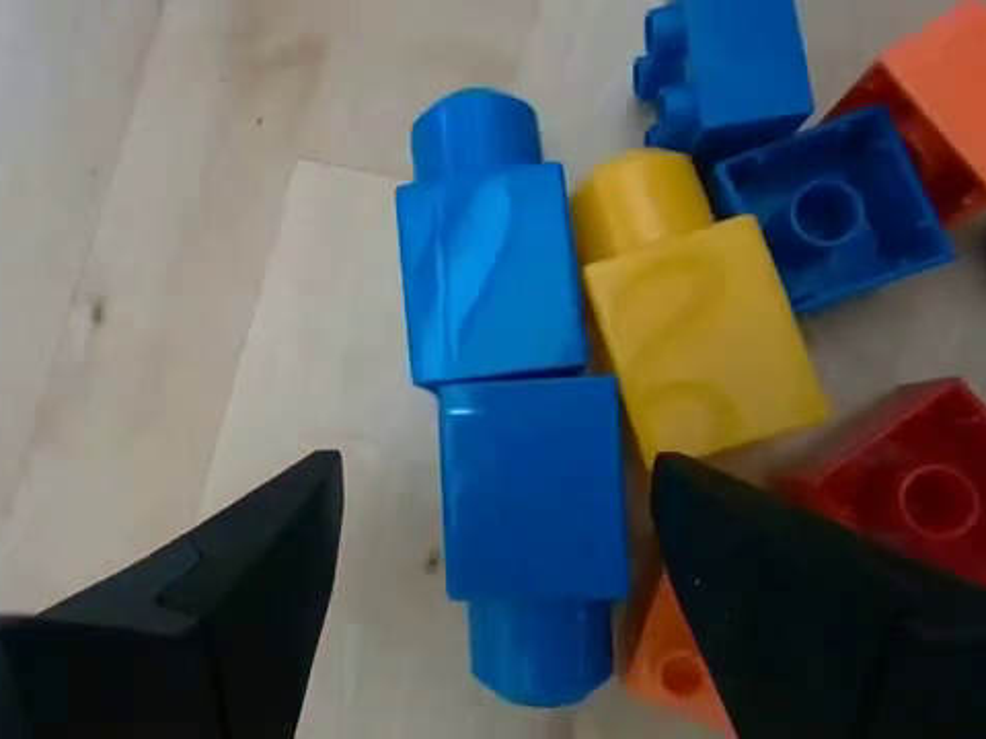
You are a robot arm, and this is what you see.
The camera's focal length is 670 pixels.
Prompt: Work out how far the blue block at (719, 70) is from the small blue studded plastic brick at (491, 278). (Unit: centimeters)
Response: 5.6 cm

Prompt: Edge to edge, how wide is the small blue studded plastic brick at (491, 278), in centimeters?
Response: 3.1 cm

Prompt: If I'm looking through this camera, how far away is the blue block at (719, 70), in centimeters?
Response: 11.9 cm

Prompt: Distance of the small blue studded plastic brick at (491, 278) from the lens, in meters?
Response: 0.118 m

